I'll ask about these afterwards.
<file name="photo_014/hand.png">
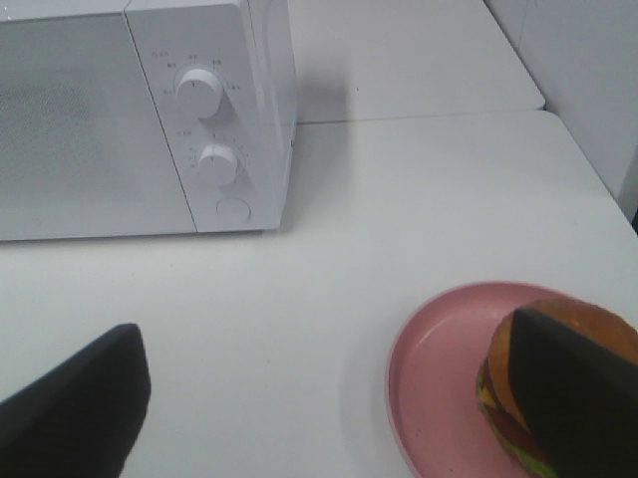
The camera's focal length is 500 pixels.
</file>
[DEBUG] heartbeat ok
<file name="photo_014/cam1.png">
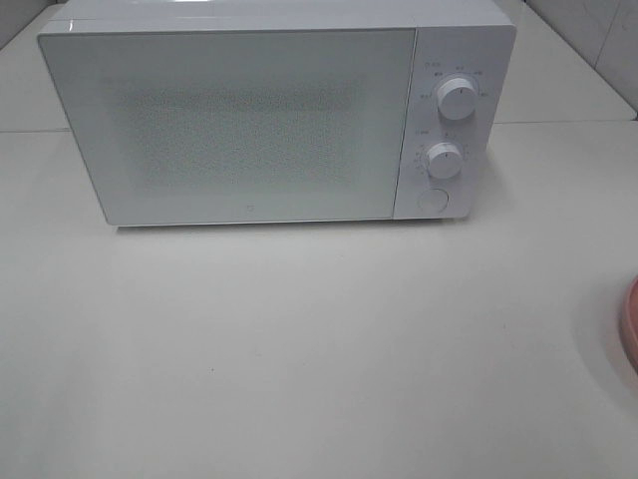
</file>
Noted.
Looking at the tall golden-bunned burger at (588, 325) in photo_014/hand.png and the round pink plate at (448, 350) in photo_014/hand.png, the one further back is the round pink plate.
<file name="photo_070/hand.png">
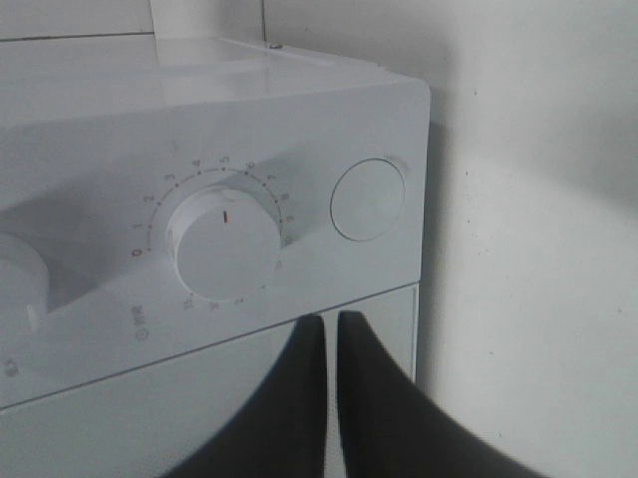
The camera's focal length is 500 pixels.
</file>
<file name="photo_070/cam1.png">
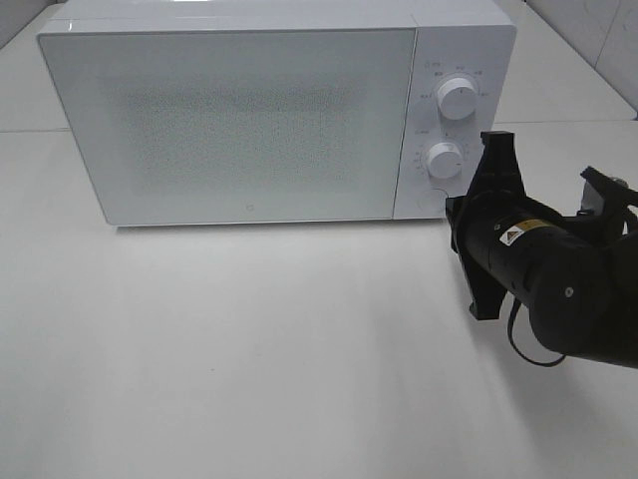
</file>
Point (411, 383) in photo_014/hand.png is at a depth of 40.2 centimetres.
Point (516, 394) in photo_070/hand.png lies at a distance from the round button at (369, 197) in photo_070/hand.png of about 9.8 centimetres.
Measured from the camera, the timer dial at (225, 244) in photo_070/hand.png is 16.5 centimetres away.
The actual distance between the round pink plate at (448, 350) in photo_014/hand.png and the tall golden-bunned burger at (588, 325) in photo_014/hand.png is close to 13.2 centimetres.
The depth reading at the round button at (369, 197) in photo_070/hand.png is 20.4 centimetres.
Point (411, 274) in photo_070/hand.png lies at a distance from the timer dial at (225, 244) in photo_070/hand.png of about 10.1 centimetres.
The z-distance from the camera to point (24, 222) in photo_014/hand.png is 54.2 centimetres.
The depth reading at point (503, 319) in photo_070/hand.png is 20.3 centimetres.
